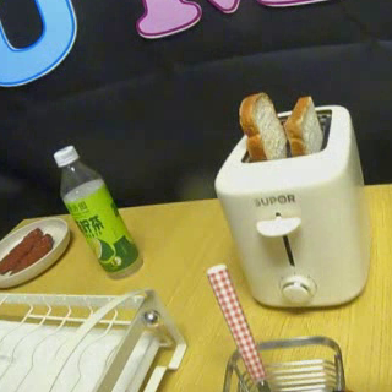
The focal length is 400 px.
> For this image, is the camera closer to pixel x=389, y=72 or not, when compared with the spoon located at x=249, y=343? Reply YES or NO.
NO
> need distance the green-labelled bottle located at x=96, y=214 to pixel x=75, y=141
0.350 m or so.
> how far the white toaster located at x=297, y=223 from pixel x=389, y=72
Approximately 0.412 m.
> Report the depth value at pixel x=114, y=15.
I'd estimate 0.633 m.
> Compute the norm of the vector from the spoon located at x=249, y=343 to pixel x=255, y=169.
It's about 0.186 m.
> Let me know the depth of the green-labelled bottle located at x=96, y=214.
Depth: 0.517 m.
